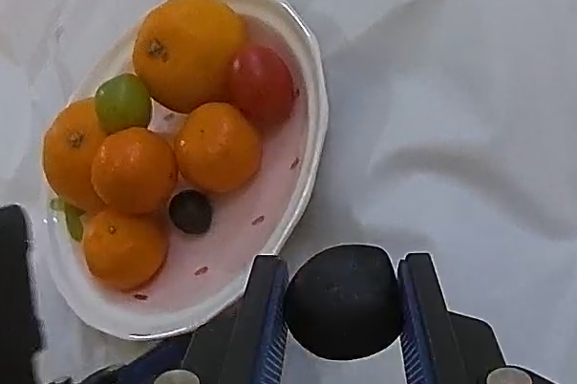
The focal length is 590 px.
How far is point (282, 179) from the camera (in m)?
0.28
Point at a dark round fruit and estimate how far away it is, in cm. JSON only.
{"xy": [345, 313], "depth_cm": 11.0}
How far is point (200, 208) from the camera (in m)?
0.29
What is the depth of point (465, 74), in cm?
24.0
